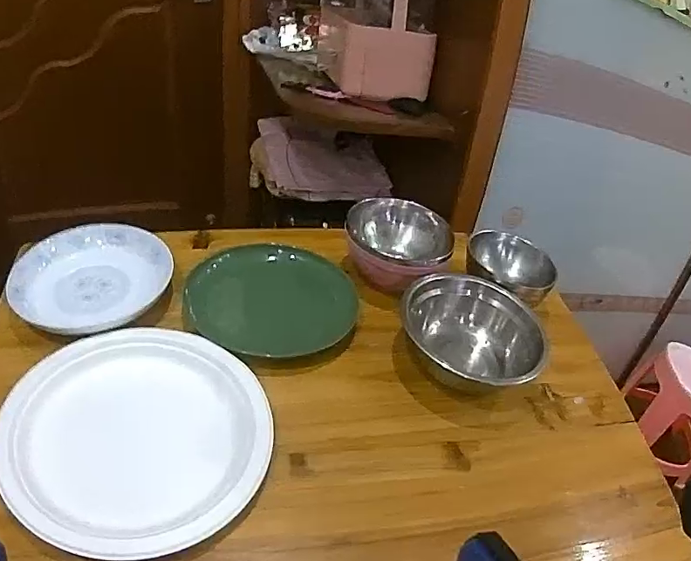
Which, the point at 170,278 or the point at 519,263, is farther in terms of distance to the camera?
the point at 519,263

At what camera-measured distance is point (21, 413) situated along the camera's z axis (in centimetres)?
37.3

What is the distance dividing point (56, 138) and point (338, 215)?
81.9 cm

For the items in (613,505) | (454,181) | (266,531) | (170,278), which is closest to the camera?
(266,531)

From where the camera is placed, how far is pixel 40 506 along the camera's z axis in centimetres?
31.5

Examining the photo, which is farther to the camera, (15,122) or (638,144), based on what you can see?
(15,122)

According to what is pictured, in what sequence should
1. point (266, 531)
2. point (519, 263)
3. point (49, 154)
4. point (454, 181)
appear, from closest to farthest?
point (266, 531) → point (519, 263) → point (454, 181) → point (49, 154)

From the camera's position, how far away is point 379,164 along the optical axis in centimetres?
129.2

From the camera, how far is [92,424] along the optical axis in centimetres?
39.3

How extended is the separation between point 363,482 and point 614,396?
0.32 metres

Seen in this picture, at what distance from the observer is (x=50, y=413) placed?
39.1 cm

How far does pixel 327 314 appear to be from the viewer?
1.754 ft

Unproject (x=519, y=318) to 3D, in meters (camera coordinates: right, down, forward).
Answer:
(0.180, 0.032, 0.535)

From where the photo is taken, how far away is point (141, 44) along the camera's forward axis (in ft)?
4.06

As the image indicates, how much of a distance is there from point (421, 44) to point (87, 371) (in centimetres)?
82.9

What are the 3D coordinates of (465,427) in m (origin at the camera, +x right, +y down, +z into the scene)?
(0.111, 0.126, 0.465)

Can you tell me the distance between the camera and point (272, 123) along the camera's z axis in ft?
4.50

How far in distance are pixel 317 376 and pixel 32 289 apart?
0.31 metres

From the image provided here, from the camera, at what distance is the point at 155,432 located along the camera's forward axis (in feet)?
1.31

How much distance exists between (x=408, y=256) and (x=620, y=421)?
0.969 feet

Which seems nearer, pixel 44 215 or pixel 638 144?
pixel 638 144

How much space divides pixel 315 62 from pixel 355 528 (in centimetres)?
103.9

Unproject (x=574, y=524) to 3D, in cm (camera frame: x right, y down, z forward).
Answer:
(20.8, 19.4, 40.0)
